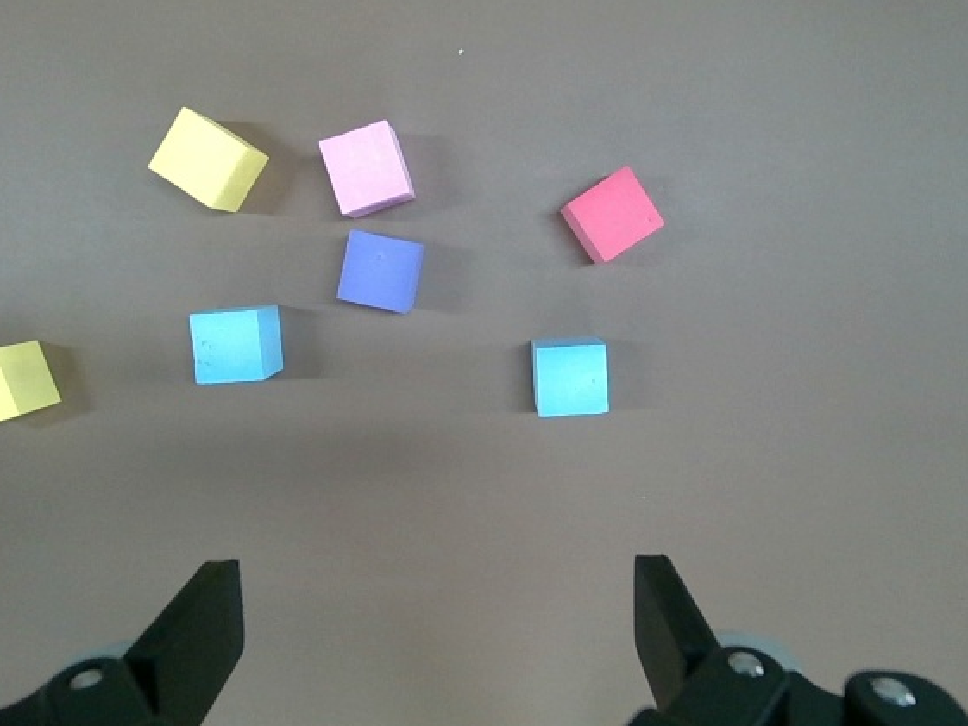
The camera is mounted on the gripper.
Question: Relative to the pink block at (368, 173), where is the light blue block at (568, 366) along the camera's left/right, up/down and forward/back axes?
Answer: 17 cm right, 16 cm down and 1 cm forward

Question: Taking the light blue cube at (238, 342) as the reference point, is the light blue block at (568, 366) to the right or to the left in the picture?
Answer: right

Question: Moving the yellow cube at (204, 159) toward the light blue cube at (238, 342): up or down, as seen in the picture?
Answer: down

Question: Seen from the wrist camera, is moving the pink block at (368, 173) toward the yellow cube at (204, 159) a move to the right or to the left?
Answer: left

Question: Is the light blue block at (568, 366) skinnier than 10 cm?
Answer: yes

